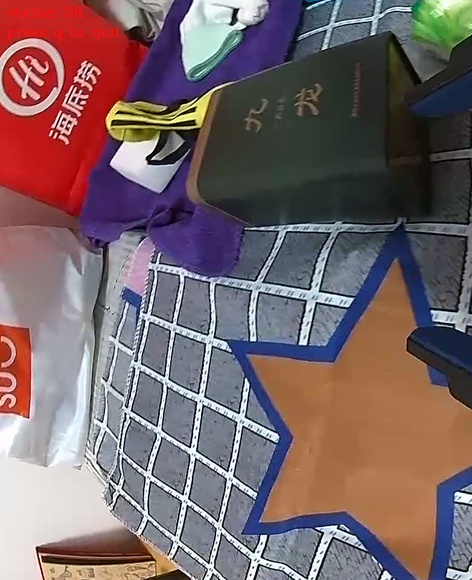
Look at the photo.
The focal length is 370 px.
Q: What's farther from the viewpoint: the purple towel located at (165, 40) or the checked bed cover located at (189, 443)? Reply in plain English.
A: The more distant is the purple towel.
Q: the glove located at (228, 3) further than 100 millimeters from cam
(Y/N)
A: Y
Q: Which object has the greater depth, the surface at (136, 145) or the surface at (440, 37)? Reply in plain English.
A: I'd go with the surface at (136, 145).
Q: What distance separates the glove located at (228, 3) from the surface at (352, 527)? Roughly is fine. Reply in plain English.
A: That's roughly 450 millimeters.
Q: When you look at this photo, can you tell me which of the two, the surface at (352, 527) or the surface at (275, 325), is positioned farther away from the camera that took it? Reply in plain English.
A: the surface at (275, 325)
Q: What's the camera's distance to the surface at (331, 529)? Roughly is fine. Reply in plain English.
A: Around 167 millimeters.
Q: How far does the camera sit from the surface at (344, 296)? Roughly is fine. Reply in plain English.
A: About 185 millimeters from the camera.
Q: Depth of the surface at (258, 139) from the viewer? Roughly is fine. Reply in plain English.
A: I'd estimate 168 millimeters.
